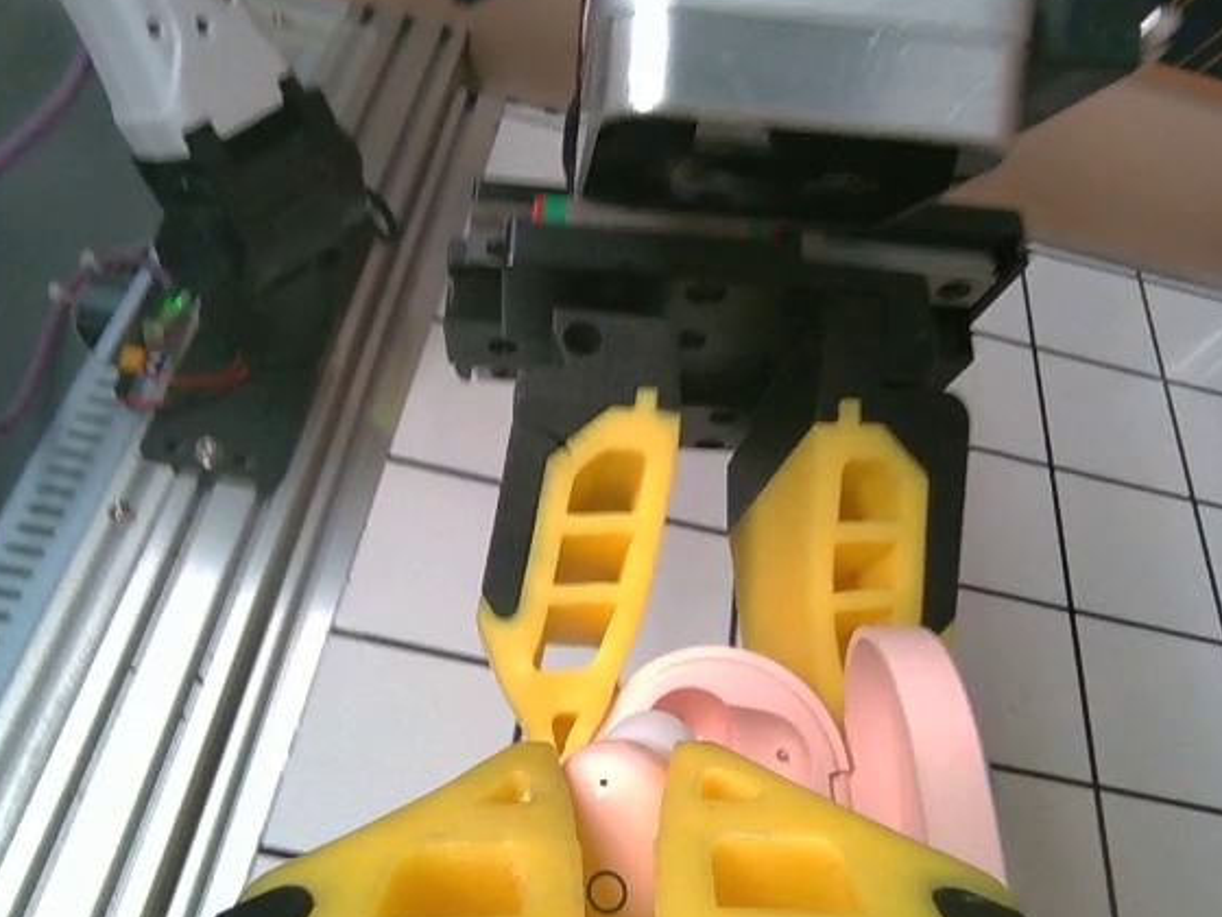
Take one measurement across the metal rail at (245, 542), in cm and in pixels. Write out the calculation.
Actual size ≈ 13.2 cm
Endpoints: (104, 478), (342, 587)
Size in the image = √((342 − 104)² + (587 − 478)²) = 262 px
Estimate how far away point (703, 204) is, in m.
0.132
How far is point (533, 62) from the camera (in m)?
0.663
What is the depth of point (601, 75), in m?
0.084
